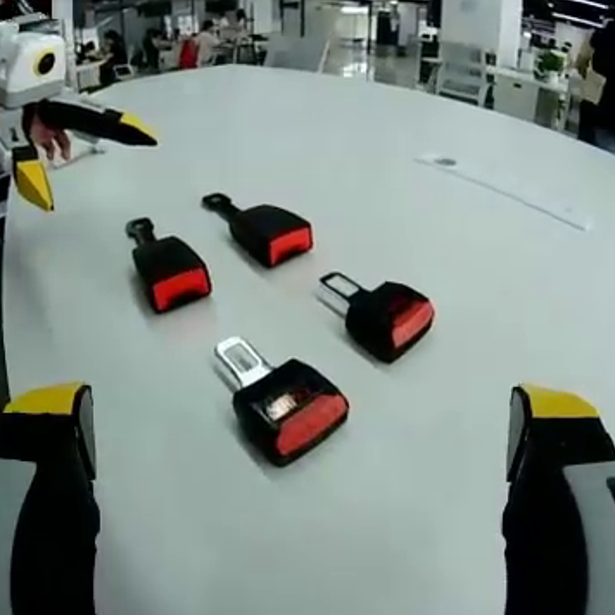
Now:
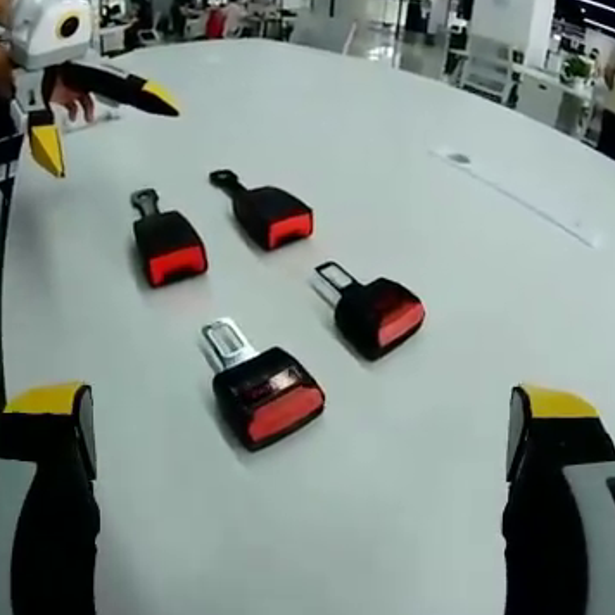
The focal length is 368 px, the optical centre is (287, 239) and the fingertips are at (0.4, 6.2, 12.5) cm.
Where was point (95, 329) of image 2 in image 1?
[104, 359]
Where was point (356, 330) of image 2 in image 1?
[369, 336]
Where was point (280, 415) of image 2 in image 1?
[306, 426]
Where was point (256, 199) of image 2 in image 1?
[252, 218]
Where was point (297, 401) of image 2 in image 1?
[322, 410]
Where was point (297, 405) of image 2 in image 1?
[322, 414]
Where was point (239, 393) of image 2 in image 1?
[261, 408]
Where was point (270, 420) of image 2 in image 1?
[297, 433]
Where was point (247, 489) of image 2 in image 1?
[273, 503]
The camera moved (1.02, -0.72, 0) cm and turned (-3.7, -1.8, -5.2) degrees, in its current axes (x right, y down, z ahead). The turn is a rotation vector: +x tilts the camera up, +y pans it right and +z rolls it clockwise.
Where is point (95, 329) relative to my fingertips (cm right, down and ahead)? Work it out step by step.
In image 1: (104, 359)
Lens distortion: too large to triangulate
Estimated depth ≈ 24.1 cm
Right of the camera ≈ -14.3 cm
Down from the camera ≈ 6.7 cm
Offset = (right, down, depth) - fingertips = (-14.3, 6.7, 24.1) - (0.4, 6.2, 12.5) = (-14.7, 0.5, 11.6) cm
Would closing now pinch that exact spot? no
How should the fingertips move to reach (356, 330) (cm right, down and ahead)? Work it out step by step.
In image 1: (369, 336)
Lens distortion: small
With the camera's turn undone = (369, 336) rotated by (3.7, 1.8, 5.2) degrees = (372, 319)
Disparity in x = 372 - 356 = 16 px
Pixels from centre = 372 - 287 = 85 px
Depth = (focal length · move right - pixels from centre · move ahead) / disparity = (368 · 1.02 - 85 · 0) / 16 = (375.36 - 0) / 16 = 375.36 / 16 = 23.5 cm
Right of the camera ≈ 4.5 cm
Down from the camera ≈ 6.0 cm
Offset = (right, down, depth) - fingertips = (4.5, 6.0, 23.5) - (0.4, 6.2, 12.5) = (4.1, -0.2, 11.0) cm
Would closing now pinch that exact spot? no
